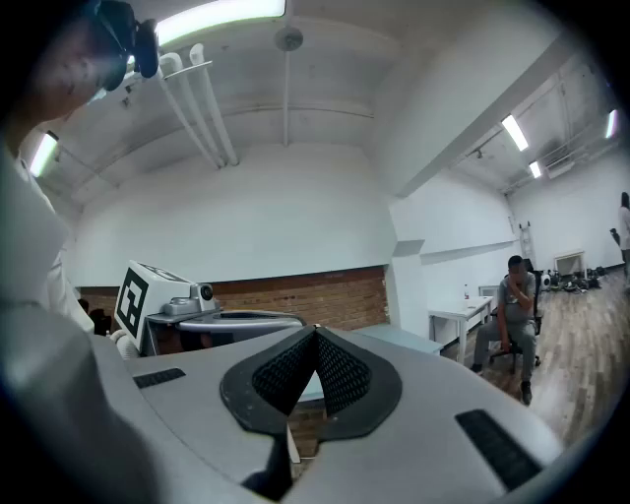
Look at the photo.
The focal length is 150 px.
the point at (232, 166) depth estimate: 5 ft
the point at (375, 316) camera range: 5 ft
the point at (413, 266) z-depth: 5 ft
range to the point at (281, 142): 5 ft
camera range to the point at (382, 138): 5 ft
